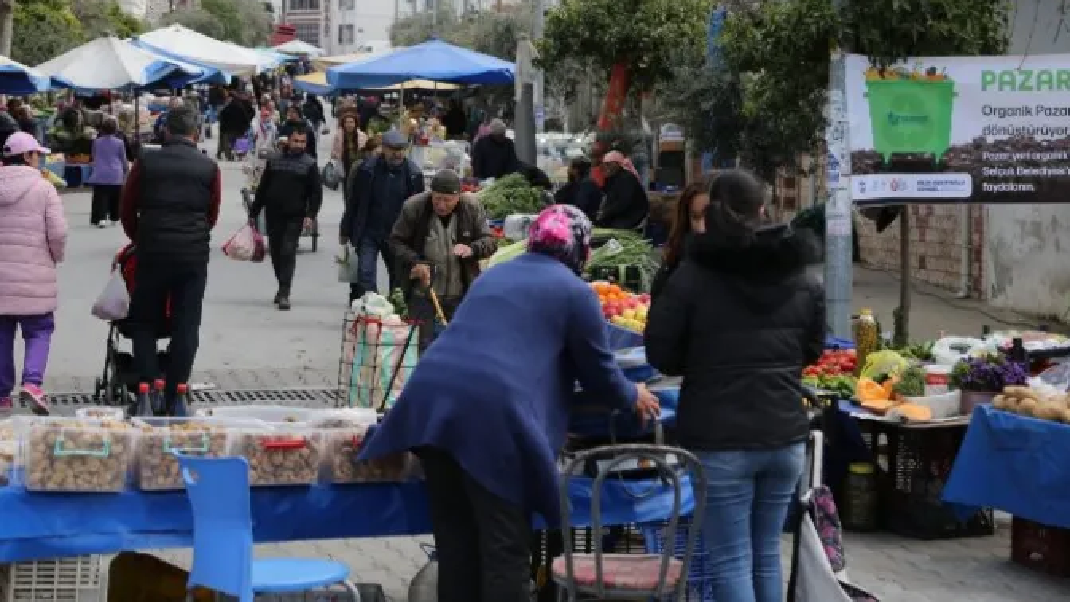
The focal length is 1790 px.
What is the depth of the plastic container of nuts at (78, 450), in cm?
631.6
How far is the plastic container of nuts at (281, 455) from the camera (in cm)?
652.0
